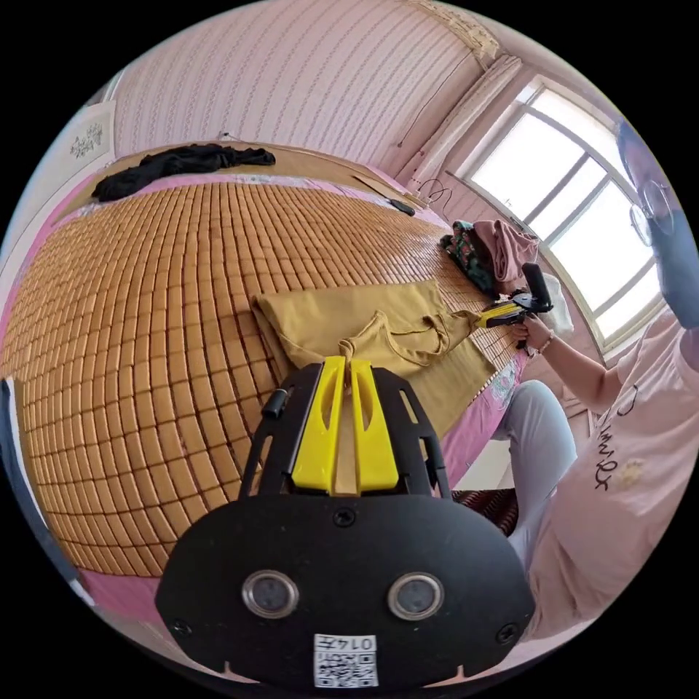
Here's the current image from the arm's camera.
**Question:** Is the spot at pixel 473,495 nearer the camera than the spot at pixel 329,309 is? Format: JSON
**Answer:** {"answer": false}

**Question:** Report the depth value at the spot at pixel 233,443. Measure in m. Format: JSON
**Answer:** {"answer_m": 0.210}

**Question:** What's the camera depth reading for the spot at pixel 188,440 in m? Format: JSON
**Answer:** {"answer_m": 0.186}

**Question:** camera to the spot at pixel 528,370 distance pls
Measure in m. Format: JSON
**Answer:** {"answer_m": 1.663}

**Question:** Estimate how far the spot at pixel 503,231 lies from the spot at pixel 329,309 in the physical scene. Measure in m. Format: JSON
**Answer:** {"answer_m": 0.857}

